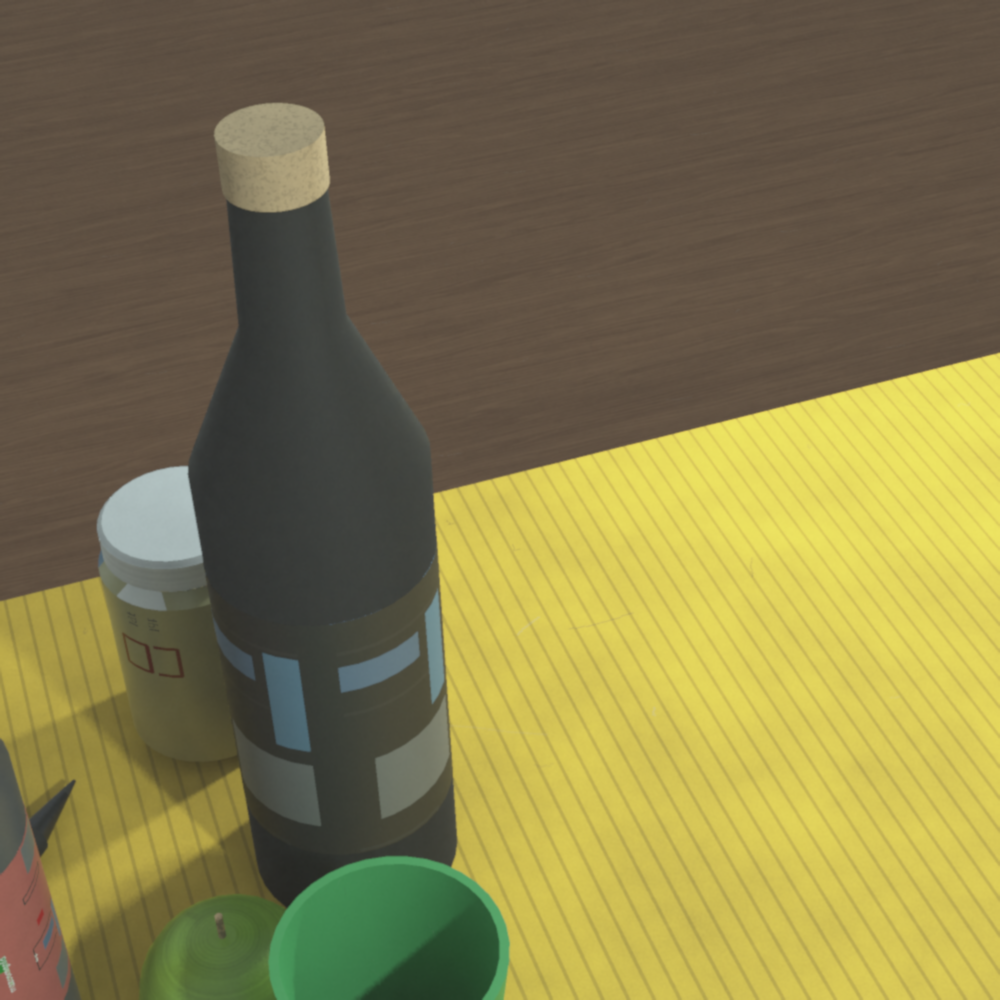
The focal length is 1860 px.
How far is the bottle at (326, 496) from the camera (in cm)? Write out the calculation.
True size ≈ 7.3 cm
Edge pixels: (196, 519), (432, 478)
Size in pixels = √((432 − 196)² + (519 − 478)²) = 240 px
Distance from the camera = focal length × true size / size in pixels = 1860 × 7.3 / 240 = 56.6 cm
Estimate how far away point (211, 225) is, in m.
2.275
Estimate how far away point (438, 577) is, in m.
0.611
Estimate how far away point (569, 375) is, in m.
2.016
